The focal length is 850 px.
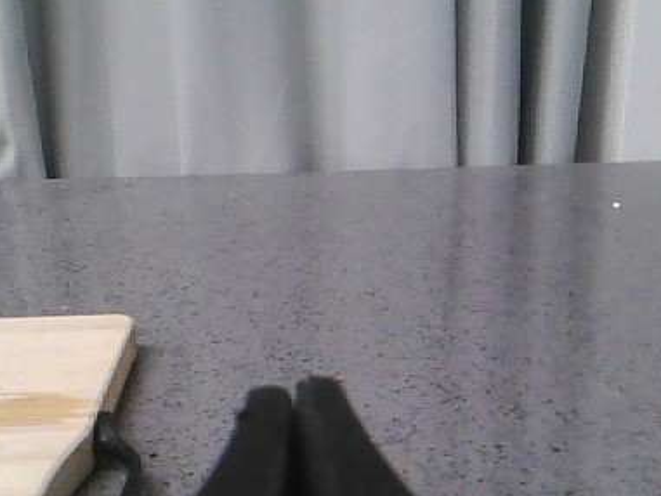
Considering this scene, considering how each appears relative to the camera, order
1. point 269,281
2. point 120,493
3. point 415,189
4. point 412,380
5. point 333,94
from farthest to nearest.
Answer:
1. point 333,94
2. point 415,189
3. point 269,281
4. point 412,380
5. point 120,493

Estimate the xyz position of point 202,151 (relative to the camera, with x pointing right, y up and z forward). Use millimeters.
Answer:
(-107, 80, 698)

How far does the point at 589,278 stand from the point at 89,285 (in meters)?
0.278

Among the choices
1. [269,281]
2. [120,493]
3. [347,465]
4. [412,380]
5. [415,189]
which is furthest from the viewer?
[415,189]

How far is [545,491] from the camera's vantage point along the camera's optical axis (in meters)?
0.294

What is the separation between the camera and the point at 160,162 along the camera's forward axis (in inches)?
28.12

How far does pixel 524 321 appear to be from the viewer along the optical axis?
0.421m

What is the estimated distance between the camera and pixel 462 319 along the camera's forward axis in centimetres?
42.4

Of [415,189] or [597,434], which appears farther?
[415,189]

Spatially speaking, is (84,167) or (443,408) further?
(84,167)

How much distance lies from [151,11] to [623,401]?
19.14 inches

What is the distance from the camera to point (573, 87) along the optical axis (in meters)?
0.701

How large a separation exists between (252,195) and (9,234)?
0.178m

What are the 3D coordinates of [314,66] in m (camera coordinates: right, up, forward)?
(-0.013, 0.149, 0.690)

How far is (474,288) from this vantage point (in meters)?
0.463

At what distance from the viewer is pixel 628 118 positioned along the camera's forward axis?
27.79 inches

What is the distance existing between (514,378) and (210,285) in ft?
0.599

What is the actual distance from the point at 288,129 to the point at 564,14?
0.237 m

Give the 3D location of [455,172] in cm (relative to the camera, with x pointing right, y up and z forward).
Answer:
(10.2, 6.2, 69.4)

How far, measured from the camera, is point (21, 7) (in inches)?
25.62

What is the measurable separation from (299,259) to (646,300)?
193 mm

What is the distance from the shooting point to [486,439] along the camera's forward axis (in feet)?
1.060
